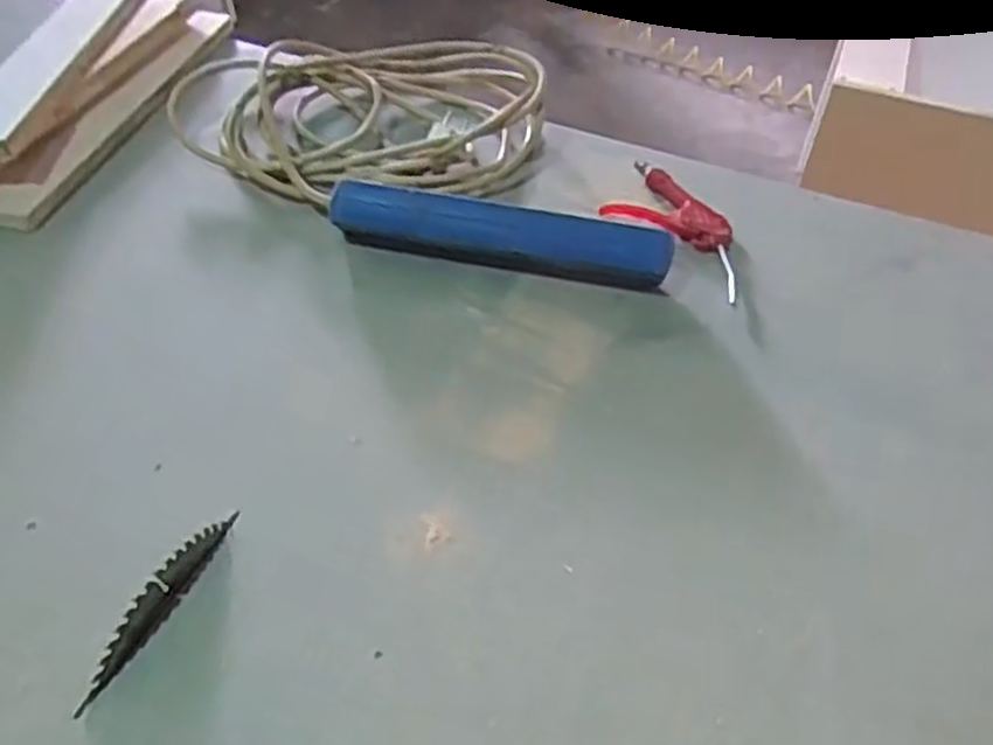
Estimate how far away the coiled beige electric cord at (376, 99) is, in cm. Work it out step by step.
Endpoints: (168, 120), (544, 120)
Actual size: about 39.8 cm
Apparent size = 544 - 168 = 376 px
Focal length: about 890 px
Depth = focal length * actual size / apparent size = 890 * 39.8 / 376 = 94.2 cm
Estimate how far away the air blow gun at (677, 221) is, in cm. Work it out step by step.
Endpoints: (599, 206), (736, 301)
Actual size: about 16.4 cm
Apparent size = sqrt((736 - 599)^2 + (301 - 206)^2) = 167 px
Depth = focal length * actual size / apparent size = 890 * 16.4 / 167 = 87.4 cm
